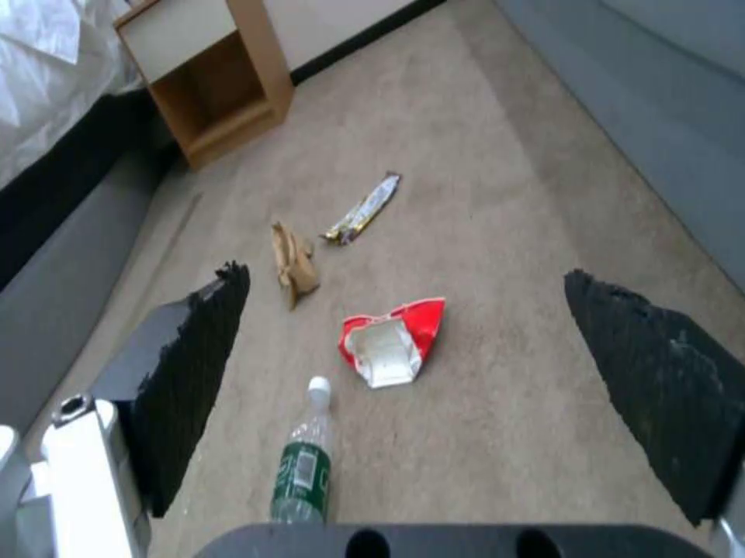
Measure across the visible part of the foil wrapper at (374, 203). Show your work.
Actual size ≈ 18.4 cm
Edge pixels: (332, 243), (400, 179)
Size in the image = √((400 − 332)² + (243 − 179)²) = 93 px
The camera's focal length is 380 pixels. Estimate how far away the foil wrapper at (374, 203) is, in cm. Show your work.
Distance from the camera = focal length × actual size / size in the image = 380 × 18.4 / 93 = 75.2 cm
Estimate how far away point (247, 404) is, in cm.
60.9
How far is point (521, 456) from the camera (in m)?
0.40
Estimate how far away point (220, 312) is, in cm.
9.3
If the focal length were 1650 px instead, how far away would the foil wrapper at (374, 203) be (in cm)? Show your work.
Distance from the camera = focal length × actual size / size in the image = 1650 × 18.4 / 93 = 326.5 cm
